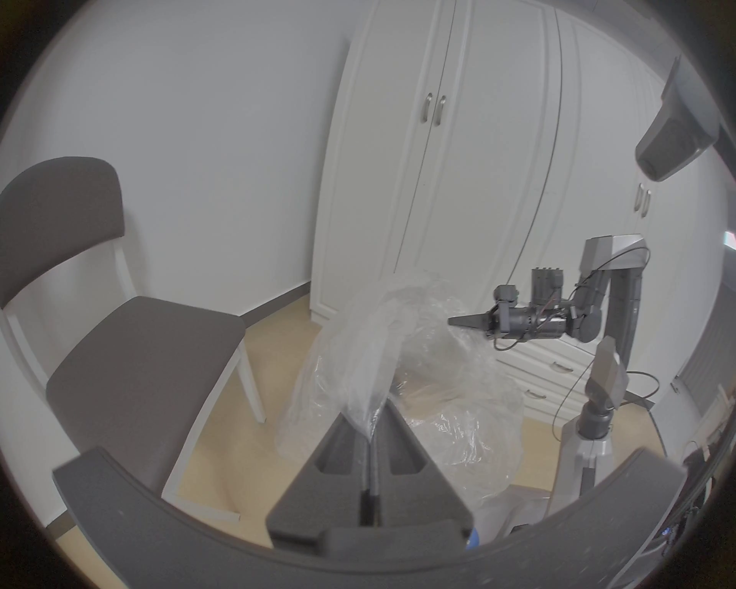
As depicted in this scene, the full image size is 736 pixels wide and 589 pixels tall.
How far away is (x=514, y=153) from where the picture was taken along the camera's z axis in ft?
1.422

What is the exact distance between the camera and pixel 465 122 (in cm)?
45.9

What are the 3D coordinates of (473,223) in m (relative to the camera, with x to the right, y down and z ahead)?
(0.345, -0.229, 0.575)

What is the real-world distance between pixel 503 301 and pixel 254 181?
0.903 metres

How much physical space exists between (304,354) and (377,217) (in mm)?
679

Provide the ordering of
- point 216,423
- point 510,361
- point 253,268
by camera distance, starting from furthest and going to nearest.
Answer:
1. point 253,268
2. point 510,361
3. point 216,423

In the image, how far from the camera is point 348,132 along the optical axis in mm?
622

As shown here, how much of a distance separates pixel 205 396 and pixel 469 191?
0.813 meters

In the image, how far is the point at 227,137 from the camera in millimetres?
476

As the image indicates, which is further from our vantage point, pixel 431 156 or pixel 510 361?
pixel 510 361

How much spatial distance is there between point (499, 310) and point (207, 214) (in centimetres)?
87.2

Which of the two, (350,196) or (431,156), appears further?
(350,196)

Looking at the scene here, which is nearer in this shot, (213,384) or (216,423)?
(213,384)

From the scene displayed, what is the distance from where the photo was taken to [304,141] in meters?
0.772

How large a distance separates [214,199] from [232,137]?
0.757 feet

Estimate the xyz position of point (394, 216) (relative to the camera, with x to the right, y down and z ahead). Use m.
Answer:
(0.097, -0.282, 0.681)

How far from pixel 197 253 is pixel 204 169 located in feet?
0.969

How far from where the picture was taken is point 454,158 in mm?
522

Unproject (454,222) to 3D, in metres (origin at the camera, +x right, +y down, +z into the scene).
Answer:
(0.287, -0.238, 0.602)

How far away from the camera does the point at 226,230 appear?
650 mm

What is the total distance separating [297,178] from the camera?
0.856 m

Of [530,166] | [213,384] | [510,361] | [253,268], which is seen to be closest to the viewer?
[213,384]

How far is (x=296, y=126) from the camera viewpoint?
68.7 centimetres
